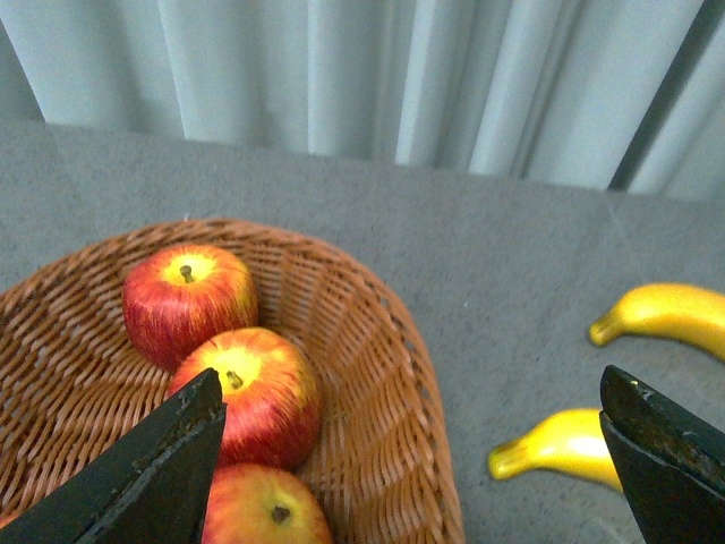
If a reach ended at the apple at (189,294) instead of the yellow banana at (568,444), which way must the arm go to fix it, right or left? -> Right
Sliding the apple straight sideways in the image until it meets the yellow banana, which direction would it travel: left or right? -> Right
If each object's y is its pixel distance from the top edge of the image, which is nearer zero, the apple or the yellow banana? -> The apple
